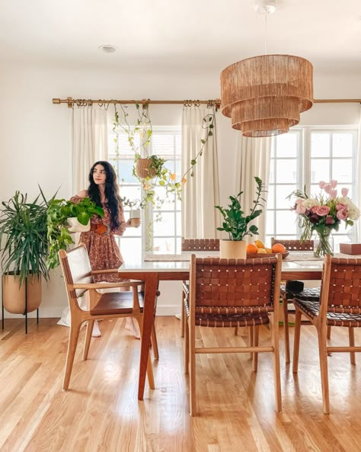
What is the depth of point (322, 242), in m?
2.748
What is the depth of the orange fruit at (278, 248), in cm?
261.4
